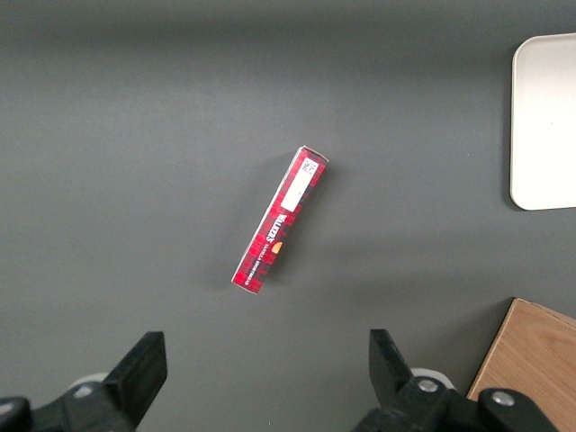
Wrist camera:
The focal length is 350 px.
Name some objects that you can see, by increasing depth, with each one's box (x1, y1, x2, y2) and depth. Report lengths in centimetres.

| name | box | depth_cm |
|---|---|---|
| red plaid box | [231, 147, 328, 293] | 46.8 |
| brown wooden box | [468, 299, 576, 432] | 50.9 |
| white plastic tray | [510, 33, 576, 210] | 55.2 |

